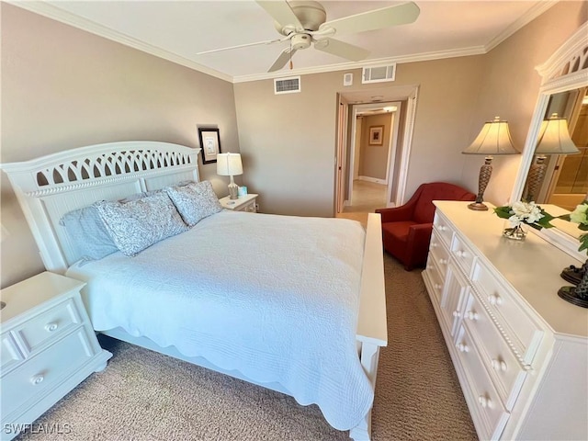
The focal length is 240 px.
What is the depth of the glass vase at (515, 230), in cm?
149.5
